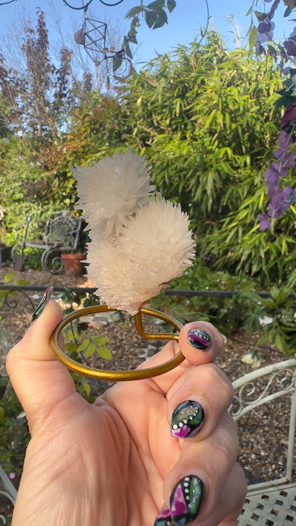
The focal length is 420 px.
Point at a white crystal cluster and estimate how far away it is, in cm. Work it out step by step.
Pixel: (130, 232)
Opposite edges: (108, 157), (148, 302)
Span in the image = √((148 - 108)² + (302 - 157)²) = 150 px
Actual span ≈ 7.3 cm
Distance = focal length · actual span / span in the image = 420 · 7.3 / 150 = 20.4 cm
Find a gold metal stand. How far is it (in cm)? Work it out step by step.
Pixel: (118, 373)
Opposite edges: (50, 346), (181, 352)
Span in the image = √((181 - 50)² + (352 - 346)²) = 131 px
Actual span ≈ 6.4 cm
Distance = focal length · actual span / span in the image = 420 · 6.4 / 131 = 20.5 cm
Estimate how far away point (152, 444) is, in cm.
28.6
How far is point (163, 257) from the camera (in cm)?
19.8
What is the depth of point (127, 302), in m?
0.211
